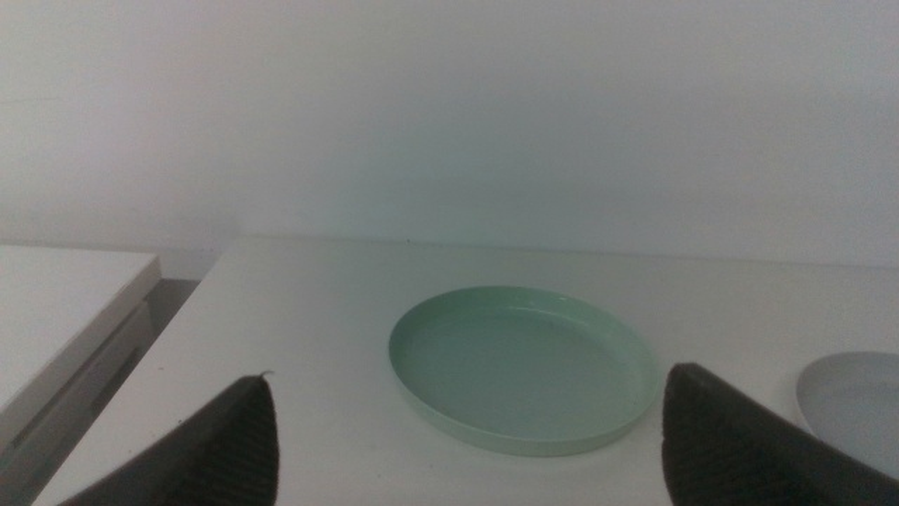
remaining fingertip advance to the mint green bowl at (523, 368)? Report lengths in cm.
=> About 30.4 centimeters
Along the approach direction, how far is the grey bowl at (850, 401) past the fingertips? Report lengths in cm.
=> About 27.9 centimeters
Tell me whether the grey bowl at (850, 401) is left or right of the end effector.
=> Right
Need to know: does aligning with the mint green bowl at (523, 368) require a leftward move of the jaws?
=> No
